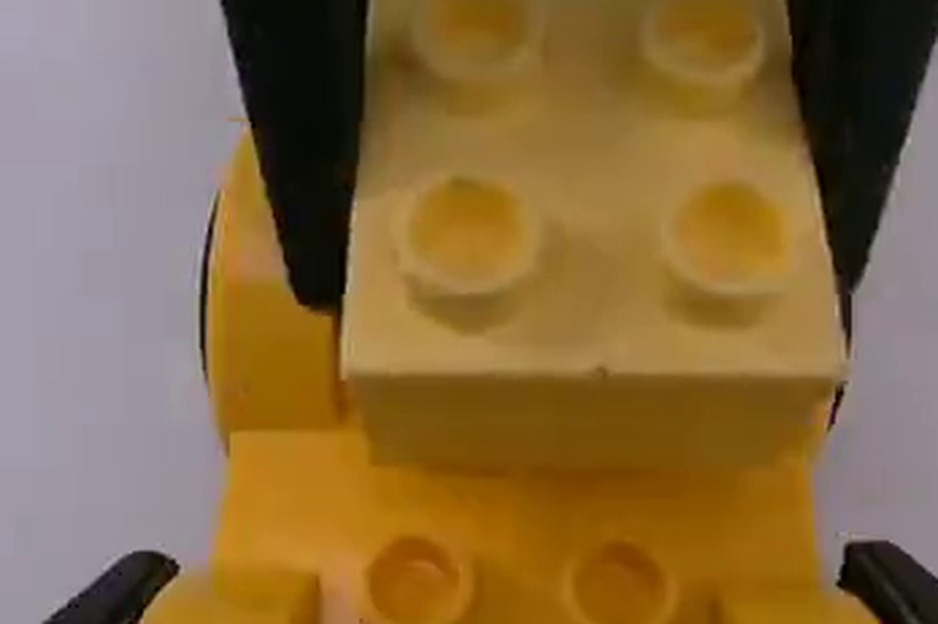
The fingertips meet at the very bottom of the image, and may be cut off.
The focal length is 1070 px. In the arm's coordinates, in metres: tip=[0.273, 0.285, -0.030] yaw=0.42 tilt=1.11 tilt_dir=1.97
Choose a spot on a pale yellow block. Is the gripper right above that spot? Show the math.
Pale yellow block: pixel (593, 182)
Where the gripper would land: (522, 609)
Gap right in the picture ≈ 0.004 m
Gap up in the picture ≈ 0.017 m
Picture right, in the arm's axes = (cos(yaw), sin(yaw)) = (cos(0.42), sin(0.42)) = (0.913, 0.408)
Picture up, in the arm's axes = (-sin(yaw), cos(yaw)) = (-0.408, 0.913)
Move = gap right × picture right + gap up × picture up = 0.004 × (0.913, 0.408) + 0.017 × (-0.408, 0.913) = (-0.003, 0.017) m
Goal = tip + move = (0.273, 0.285) + (-0.003, 0.017) = (0.270, 0.302) m
Distance to move = √((-0.003)² + 0.017²) = 0.017 m
Lined up (within 0.02 m)? 0.017 < 0.02, so yes
